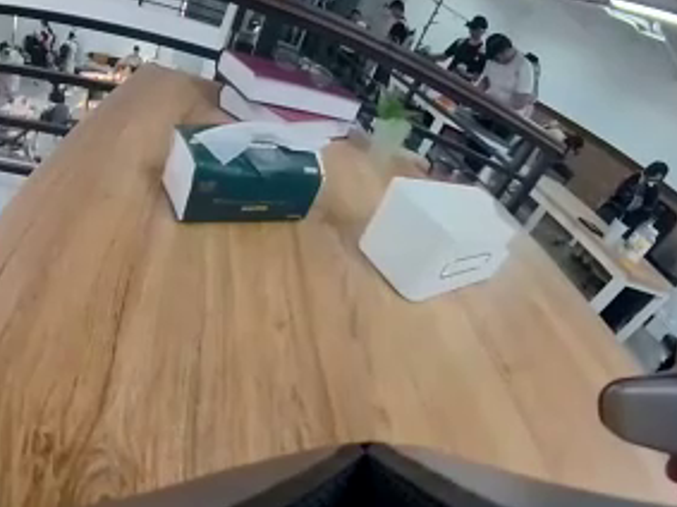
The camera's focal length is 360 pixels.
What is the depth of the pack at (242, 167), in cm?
38.2
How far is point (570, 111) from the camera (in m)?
4.747
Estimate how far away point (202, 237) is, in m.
0.346
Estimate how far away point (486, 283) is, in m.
0.572
